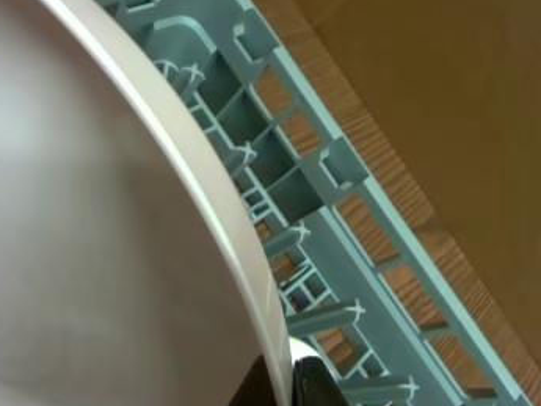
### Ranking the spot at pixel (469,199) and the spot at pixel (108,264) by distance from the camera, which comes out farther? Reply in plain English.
In this photo, of the spot at pixel (469,199) and the spot at pixel (108,264), the more distant one is the spot at pixel (469,199).

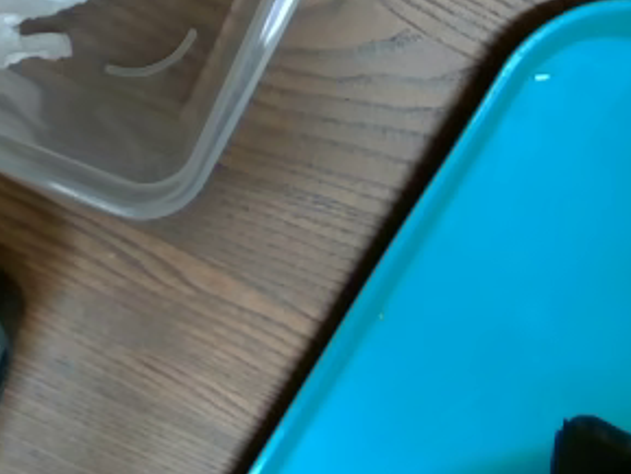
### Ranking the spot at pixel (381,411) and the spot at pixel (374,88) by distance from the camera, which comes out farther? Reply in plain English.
In this photo, of the spot at pixel (381,411) and the spot at pixel (374,88), the more distant one is the spot at pixel (381,411).

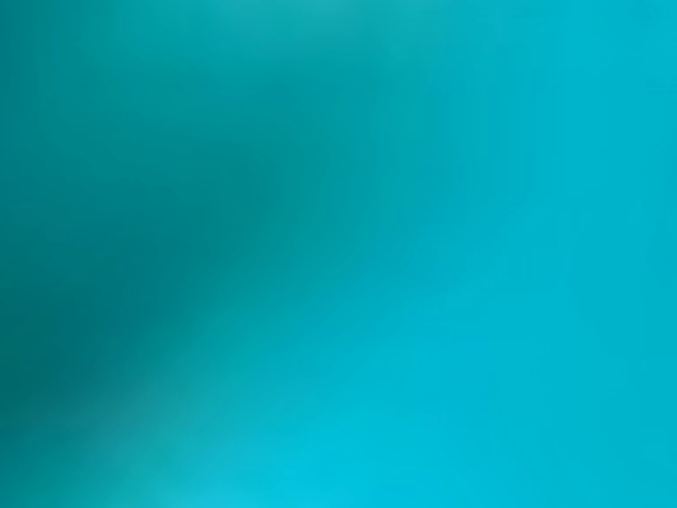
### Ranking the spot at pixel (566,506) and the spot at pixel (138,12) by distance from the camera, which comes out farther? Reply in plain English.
In this photo, of the spot at pixel (566,506) and the spot at pixel (138,12), the more distant one is the spot at pixel (566,506).

